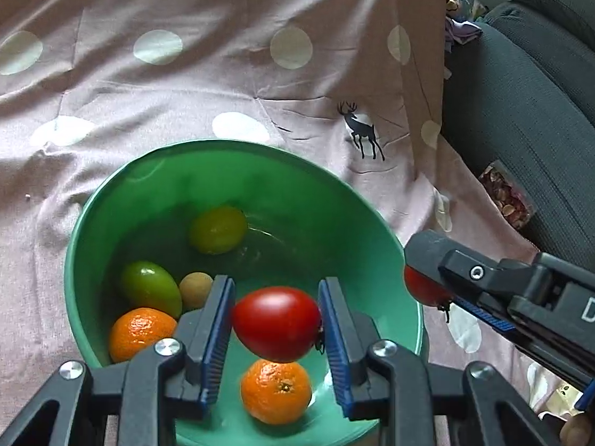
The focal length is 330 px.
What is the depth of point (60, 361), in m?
0.133
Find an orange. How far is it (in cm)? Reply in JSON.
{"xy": [276, 391], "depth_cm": 15.9}
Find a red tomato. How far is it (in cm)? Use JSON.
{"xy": [277, 323], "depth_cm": 9.9}
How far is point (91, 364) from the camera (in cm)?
10.0
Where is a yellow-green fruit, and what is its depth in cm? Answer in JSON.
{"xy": [218, 230], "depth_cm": 23.3}
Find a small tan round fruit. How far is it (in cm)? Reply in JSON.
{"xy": [195, 290], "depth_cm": 20.1}
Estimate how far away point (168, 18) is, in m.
0.393
